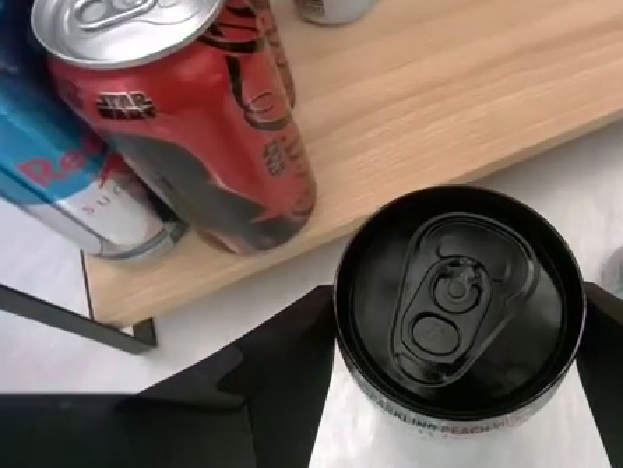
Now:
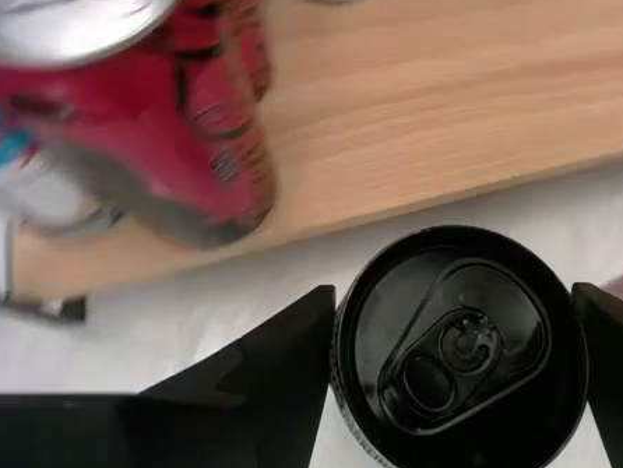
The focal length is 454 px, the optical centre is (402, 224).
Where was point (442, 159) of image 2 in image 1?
[463, 140]
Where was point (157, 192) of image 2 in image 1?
[218, 185]
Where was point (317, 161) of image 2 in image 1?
[348, 161]
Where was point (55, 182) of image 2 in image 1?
[125, 202]
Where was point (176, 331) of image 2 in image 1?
hidden
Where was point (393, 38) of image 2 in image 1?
[397, 44]
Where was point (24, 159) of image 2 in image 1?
[99, 184]
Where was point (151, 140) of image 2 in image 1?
[212, 129]
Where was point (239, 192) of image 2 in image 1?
[286, 185]
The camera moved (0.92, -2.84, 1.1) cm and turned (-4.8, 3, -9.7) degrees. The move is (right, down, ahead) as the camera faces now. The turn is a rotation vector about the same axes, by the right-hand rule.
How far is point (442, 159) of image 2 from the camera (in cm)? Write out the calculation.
Same point in image 1: (463, 140)
Lens distortion: small
With the camera's turn undone = (463, 140) rotated by (4.8, -3, 9.7) degrees = (457, 111)
Disparity in y = 111 - 159 = -48 px
Pixels from centre = 111 - 224 = -113 px
Depth = (focal length * move down - pixels from centre * move ahead) / disparity = (454 * (-2.84) - (-113) * 1.1) / (-48) = (-1289.36 - (-124.3)) / (-48) = -1165.06 / (-48) = 24.3 cm
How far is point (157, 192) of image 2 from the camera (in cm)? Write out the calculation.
Same point in image 1: (218, 185)
Lens distortion: small
With the camera's turn undone = (218, 185) rotated by (4.8, -3, 9.7) degrees = (200, 111)
Disparity in y = 111 - 192 = -81 px
Pixels from centre = 111 - 224 = -113 px
Depth = (focal length * move down - pixels from centre * move ahead) / disparity = (454 * (-2.84) - (-113) * 1.1) / (-81) = (-1289.36 - (-124.3)) / (-81) = -1165.06 / (-81) = 14.4 cm
